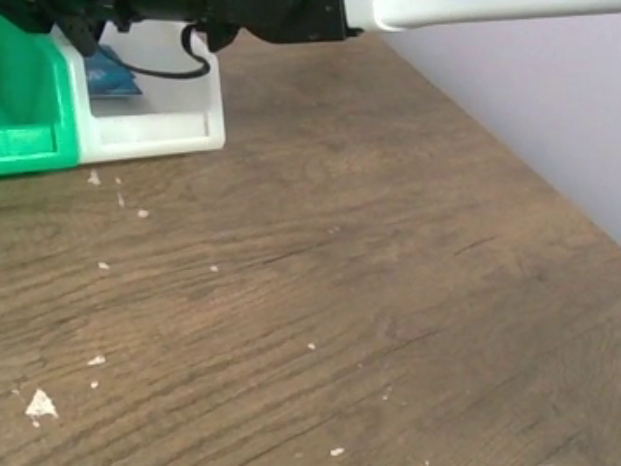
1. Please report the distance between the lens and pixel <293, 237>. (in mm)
Roughly 530 mm.
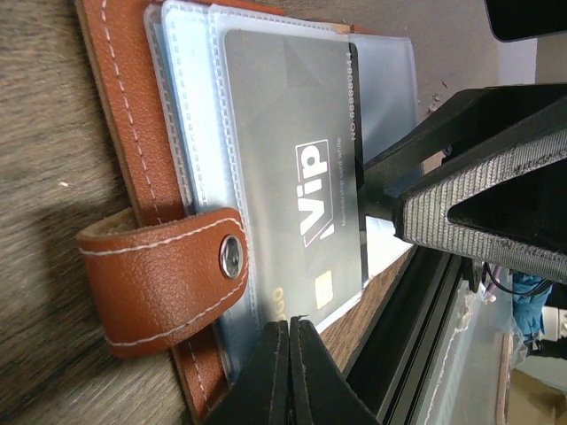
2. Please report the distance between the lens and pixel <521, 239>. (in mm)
Roughly 109 mm.
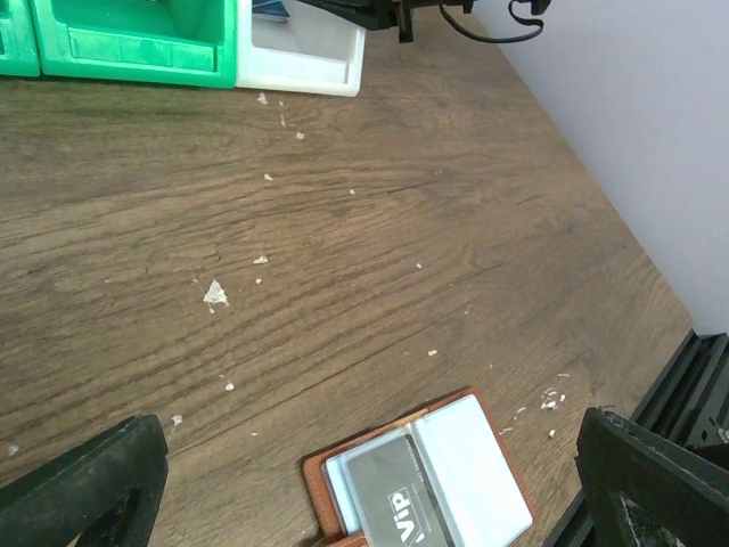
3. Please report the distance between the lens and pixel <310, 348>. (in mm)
Roughly 296 mm.
